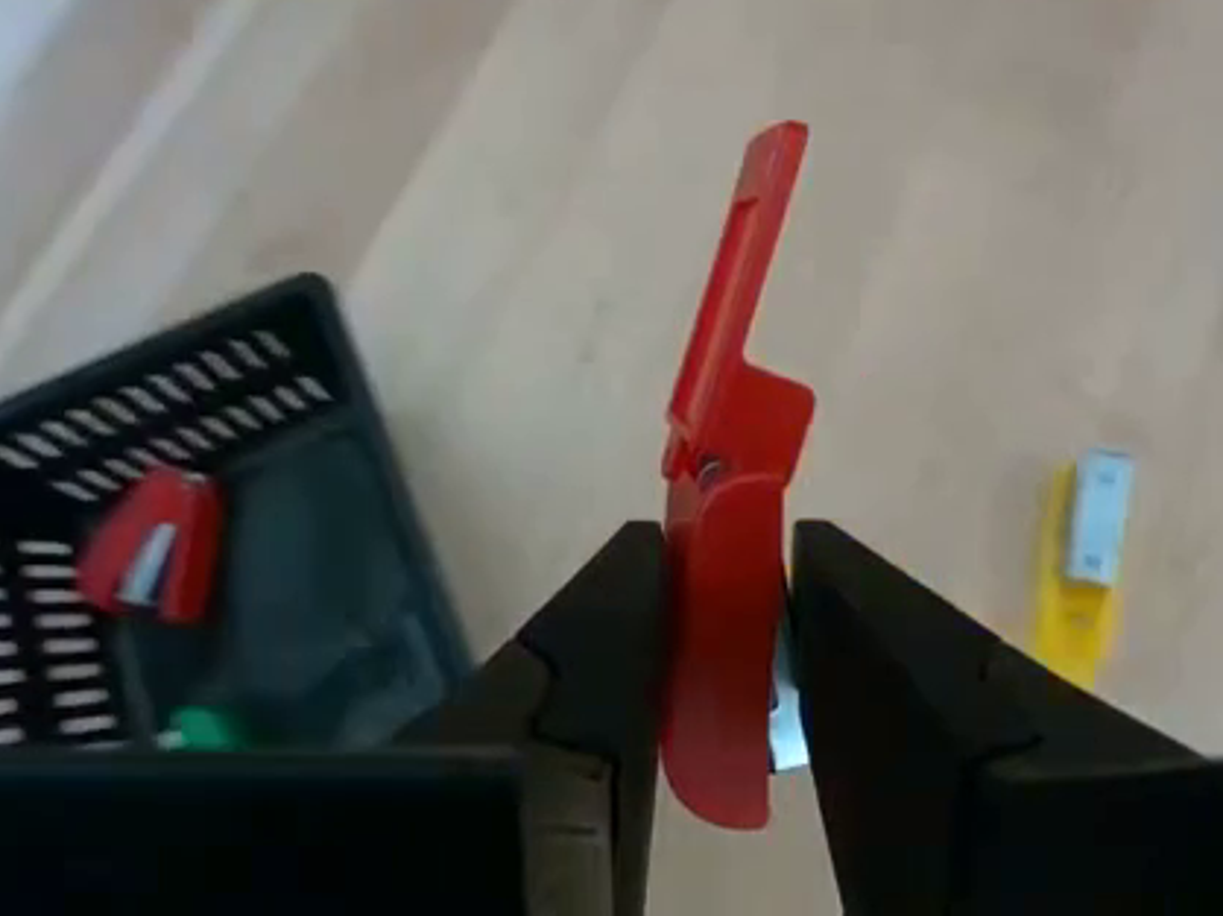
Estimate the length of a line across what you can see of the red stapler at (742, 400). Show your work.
Physical size ≈ 7.5 cm
Edges: (695, 813), (774, 124)
Apparent size = √((774 - 695)² + (813 - 124)²) = 694 px
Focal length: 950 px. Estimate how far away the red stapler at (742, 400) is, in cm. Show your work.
Distance = focal length × physical size / apparent size = 950 × 7.5 / 694 = 10.3 cm
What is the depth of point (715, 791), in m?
0.095
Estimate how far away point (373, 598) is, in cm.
25.2
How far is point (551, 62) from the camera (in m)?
0.300
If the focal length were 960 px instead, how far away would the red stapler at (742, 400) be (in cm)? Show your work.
Distance = focal length × physical size / apparent size = 960 × 7.5 / 694 = 10.4 cm
